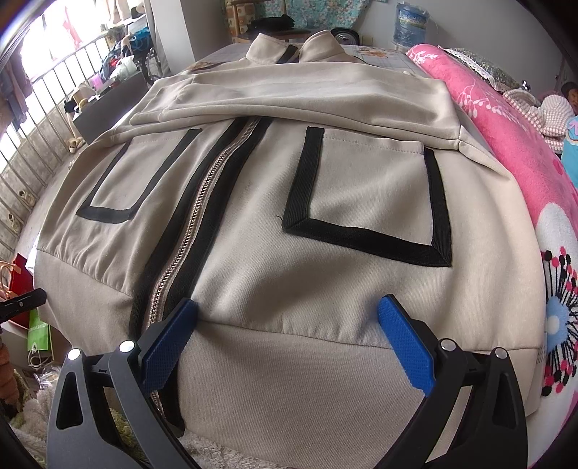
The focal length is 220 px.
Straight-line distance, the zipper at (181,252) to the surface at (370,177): 14.1 cm.
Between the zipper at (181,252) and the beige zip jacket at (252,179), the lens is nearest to the zipper.
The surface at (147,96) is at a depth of 26.6 cm.
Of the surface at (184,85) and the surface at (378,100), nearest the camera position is the surface at (378,100).
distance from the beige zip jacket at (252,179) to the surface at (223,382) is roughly 13.5 cm
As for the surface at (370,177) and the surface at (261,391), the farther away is the surface at (370,177).
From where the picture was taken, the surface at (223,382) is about 9.9 cm away.
